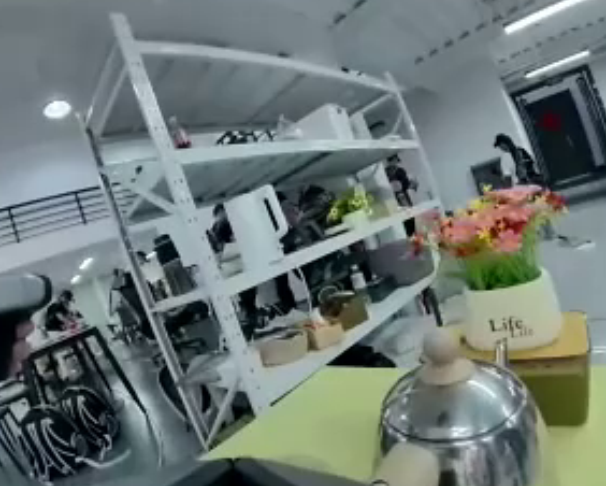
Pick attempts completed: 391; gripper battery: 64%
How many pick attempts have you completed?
I have completed 391 pick attempts.

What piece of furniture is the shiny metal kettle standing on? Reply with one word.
Table

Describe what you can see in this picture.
A shiny metal kettle and a pot of artificial-looking flowers are in the foreground, with a tall set of metal shelves holding various items behind them in a large indoor space.

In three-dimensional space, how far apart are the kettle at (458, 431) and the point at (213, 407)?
roughly 1.52 metres

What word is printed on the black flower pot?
The flower pot is white rather than black, and the word on it is "Life".

